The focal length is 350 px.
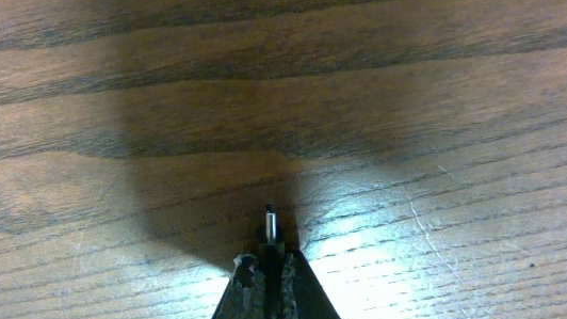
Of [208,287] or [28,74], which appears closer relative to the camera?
[28,74]

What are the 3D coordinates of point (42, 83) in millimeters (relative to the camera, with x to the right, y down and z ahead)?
(-57, -18, 79)

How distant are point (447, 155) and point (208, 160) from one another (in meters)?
0.059

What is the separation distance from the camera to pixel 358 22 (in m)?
0.076

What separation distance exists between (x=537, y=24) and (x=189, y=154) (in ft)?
0.276

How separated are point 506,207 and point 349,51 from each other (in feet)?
0.192

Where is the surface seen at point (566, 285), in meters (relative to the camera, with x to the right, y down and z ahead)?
(0.079, 0.035, 0.101)

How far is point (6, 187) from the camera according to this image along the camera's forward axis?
87 mm

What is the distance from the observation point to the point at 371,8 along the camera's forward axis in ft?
0.247

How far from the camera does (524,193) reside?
0.091m

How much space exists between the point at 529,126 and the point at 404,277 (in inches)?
1.97

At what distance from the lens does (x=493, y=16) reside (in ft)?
0.252

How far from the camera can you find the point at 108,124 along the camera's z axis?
0.270ft

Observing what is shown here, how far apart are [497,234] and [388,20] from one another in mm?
64

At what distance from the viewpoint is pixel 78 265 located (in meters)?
0.096

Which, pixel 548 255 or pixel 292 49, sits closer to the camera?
pixel 292 49

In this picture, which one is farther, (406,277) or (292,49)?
(406,277)

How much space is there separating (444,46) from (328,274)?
2.57 inches

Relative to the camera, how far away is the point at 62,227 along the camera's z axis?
9.2cm

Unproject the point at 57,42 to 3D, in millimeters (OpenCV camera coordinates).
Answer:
(-52, -27, 76)

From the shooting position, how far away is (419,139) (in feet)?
0.281
